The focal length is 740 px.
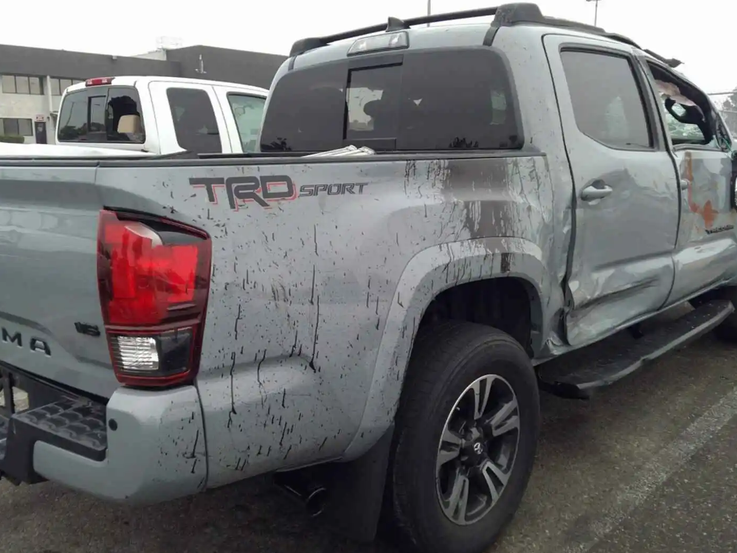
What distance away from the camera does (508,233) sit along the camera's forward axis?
2.77 m

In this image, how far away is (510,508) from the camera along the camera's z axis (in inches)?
115

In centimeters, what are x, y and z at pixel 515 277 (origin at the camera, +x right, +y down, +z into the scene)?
(56, 0, 290)

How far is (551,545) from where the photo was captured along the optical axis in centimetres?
292

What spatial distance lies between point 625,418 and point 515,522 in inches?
57.8

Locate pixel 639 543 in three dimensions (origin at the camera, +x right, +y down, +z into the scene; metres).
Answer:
(1.05, 1.04, 2.93)

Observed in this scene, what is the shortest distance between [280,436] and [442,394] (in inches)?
25.7

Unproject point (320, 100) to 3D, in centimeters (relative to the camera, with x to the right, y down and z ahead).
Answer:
(-25, -92, 386)

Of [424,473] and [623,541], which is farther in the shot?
[623,541]

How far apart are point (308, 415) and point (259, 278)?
445 mm

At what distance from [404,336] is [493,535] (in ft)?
3.23

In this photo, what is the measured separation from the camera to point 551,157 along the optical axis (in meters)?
3.08

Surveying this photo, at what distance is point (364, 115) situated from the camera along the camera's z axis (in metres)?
3.66

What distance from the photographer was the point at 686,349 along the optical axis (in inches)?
219

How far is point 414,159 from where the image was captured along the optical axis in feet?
7.85

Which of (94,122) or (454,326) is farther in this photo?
(94,122)

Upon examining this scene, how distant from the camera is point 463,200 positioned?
2.58 meters

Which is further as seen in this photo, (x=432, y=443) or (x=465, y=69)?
(x=465, y=69)

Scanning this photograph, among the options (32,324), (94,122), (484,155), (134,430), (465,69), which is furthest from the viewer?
(94,122)

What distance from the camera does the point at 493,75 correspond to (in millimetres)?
3204

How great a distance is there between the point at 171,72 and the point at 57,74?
7.50 meters

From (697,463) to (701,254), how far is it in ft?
4.08

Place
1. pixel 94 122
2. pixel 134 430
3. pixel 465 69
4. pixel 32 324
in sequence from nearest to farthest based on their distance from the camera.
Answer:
pixel 134 430, pixel 32 324, pixel 465 69, pixel 94 122
